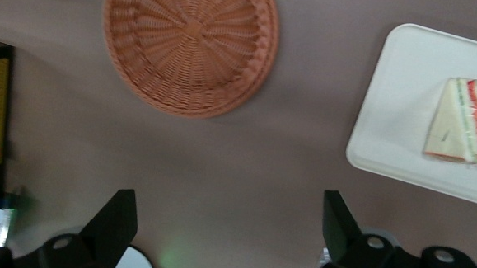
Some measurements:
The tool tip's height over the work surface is 415 mm.
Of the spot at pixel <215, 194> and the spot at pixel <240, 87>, the spot at pixel <215, 194> is lower.
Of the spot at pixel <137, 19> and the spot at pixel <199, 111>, the spot at pixel <137, 19> is lower.
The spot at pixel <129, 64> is 38 mm above the work surface.
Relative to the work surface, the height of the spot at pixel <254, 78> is 50 mm.
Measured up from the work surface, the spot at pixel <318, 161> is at 0 mm.
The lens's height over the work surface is 560 mm.
